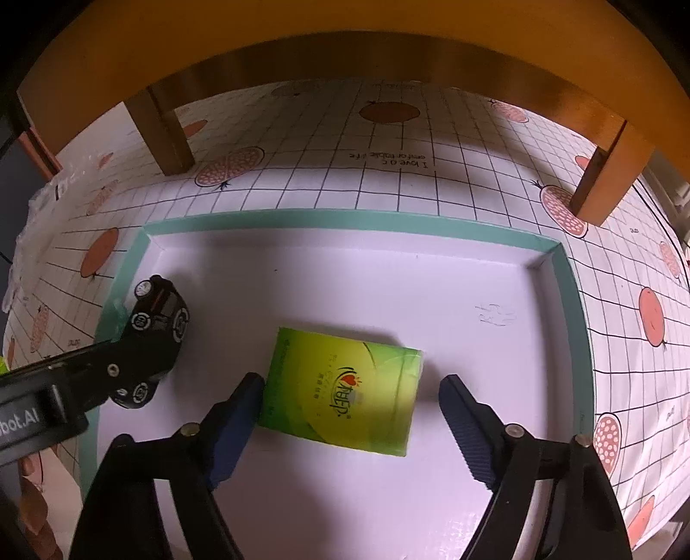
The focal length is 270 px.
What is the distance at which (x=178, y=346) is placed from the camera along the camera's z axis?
13.6 centimetres

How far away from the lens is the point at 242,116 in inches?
10.77

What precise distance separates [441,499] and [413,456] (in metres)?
0.030

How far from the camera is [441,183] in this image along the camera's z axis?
18.2cm

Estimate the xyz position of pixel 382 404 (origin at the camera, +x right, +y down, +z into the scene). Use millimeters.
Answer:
(15, 44, 107)

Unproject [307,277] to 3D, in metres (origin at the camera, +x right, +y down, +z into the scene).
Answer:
(-0.023, -0.014, 0.155)

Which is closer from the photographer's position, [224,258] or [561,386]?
[561,386]

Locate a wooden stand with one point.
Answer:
(345, 26)

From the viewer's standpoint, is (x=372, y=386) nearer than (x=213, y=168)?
Yes

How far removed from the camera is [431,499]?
0.102 meters

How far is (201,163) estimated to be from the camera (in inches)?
9.05

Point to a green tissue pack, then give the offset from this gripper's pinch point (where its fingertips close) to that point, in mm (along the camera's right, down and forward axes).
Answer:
[345,387], offset (-2, 0, -19)

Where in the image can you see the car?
(155, 327)

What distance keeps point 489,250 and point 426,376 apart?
0.289ft

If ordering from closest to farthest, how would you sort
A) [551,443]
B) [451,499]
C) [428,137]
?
[551,443] → [451,499] → [428,137]

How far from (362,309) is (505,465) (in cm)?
10.4

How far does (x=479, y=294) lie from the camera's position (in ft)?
0.475

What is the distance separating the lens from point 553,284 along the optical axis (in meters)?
0.137

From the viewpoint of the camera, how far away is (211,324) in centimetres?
14.8

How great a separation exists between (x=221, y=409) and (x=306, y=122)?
28.3 centimetres
